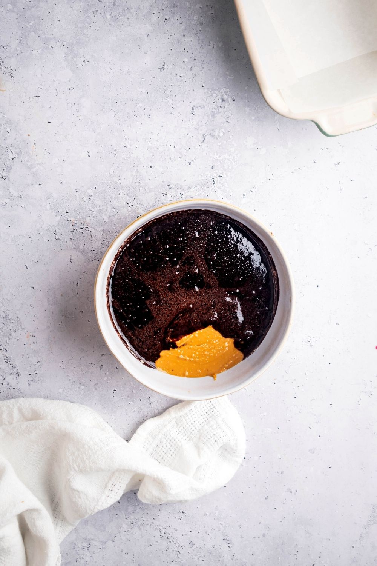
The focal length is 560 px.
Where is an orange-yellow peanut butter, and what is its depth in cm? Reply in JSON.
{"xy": [200, 354], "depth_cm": 52.4}
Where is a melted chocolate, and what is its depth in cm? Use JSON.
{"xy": [191, 283], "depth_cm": 51.0}
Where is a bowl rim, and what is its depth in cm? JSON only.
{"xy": [184, 208], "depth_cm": 49.3}
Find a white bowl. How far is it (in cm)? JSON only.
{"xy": [235, 372], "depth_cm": 52.2}
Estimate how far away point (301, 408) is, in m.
0.576
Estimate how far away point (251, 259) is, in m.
0.515
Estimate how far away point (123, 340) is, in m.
0.517
